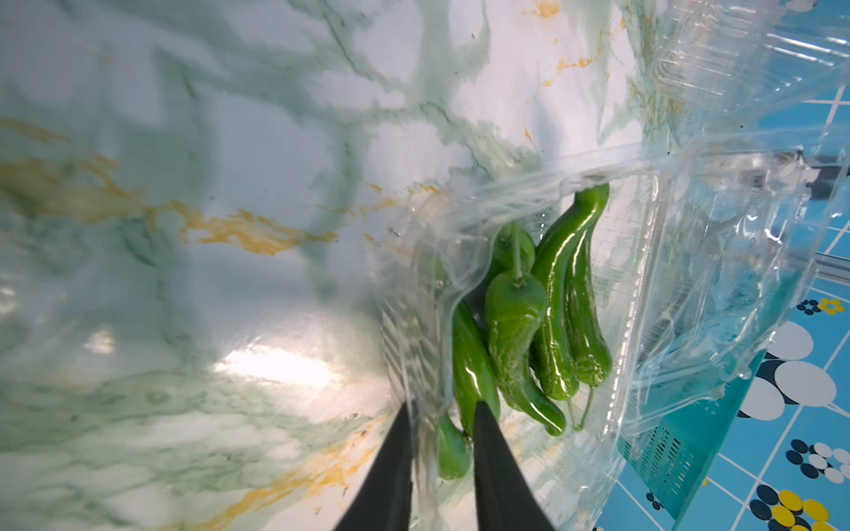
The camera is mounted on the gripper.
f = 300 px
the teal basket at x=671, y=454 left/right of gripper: Right
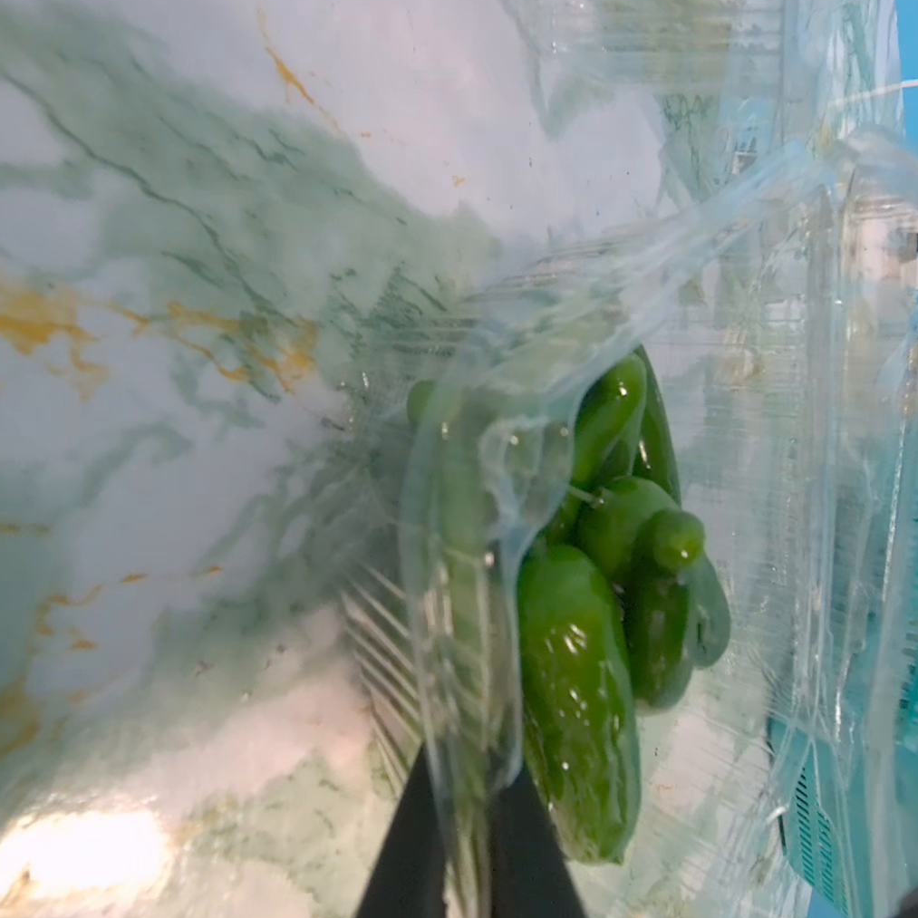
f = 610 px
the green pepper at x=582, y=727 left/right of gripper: Right
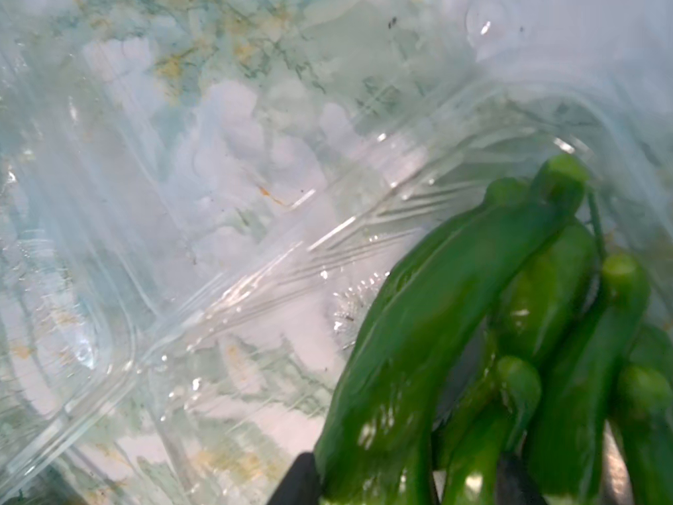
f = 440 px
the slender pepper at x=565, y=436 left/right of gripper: Right
